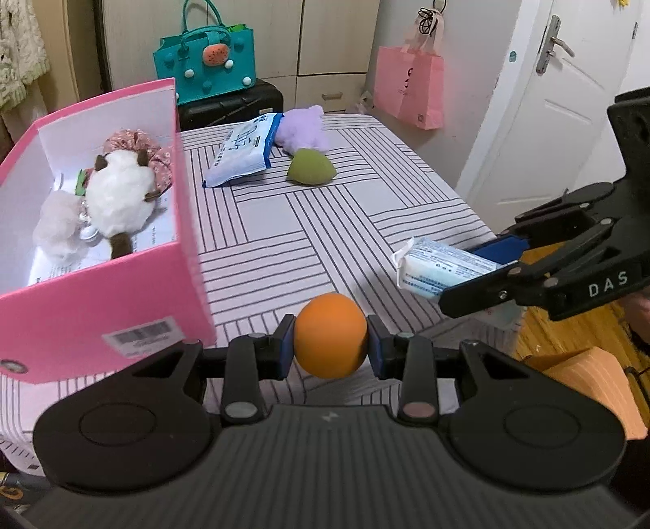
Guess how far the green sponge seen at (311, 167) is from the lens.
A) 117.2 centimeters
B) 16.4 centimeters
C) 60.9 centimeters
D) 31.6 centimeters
D
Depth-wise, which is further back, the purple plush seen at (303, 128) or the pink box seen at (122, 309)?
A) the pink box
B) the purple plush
B
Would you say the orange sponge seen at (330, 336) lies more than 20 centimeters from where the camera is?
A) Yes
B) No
B
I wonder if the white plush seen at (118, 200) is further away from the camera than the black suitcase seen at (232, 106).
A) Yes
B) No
B
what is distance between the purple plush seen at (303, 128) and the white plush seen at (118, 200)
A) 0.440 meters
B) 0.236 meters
B
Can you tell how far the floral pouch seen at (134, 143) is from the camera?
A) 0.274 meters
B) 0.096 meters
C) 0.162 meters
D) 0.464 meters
A
